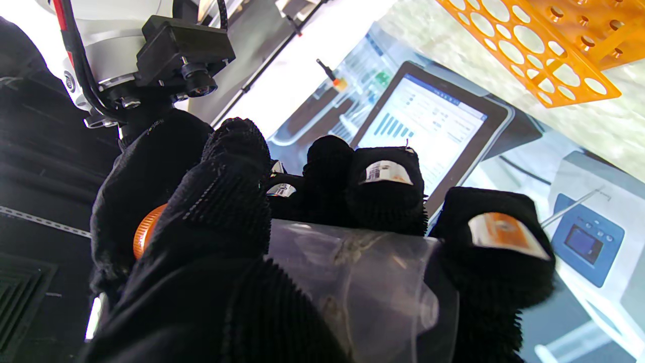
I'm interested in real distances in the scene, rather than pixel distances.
Euclidean distance the spot at (600, 114) to the spot at (273, 128) = 107.0 cm
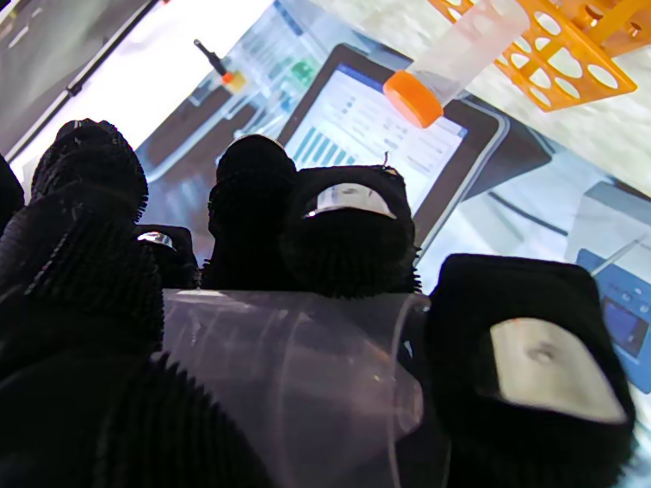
Euclidean distance the spot at (26, 44) to the spot at (91, 17) = 54.1 cm
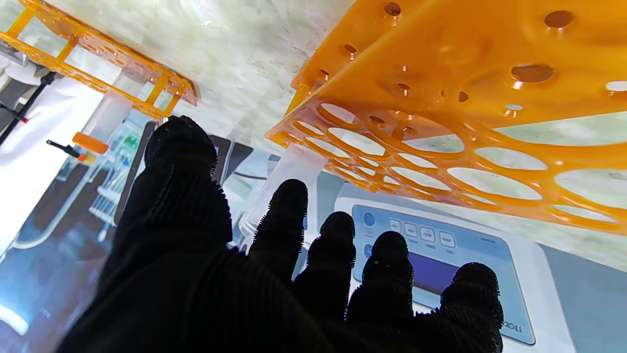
Euclidean distance the spot at (440, 217) to the spot at (252, 81) = 50.2 cm
